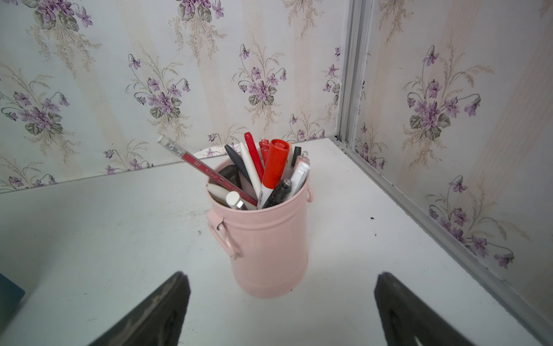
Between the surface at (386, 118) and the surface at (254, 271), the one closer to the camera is the surface at (254, 271).
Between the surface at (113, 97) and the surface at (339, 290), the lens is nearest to the surface at (339, 290).
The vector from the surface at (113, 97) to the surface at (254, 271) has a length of 462 mm.
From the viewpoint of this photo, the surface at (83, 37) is 360 mm away.
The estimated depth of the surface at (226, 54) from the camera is 414 mm.
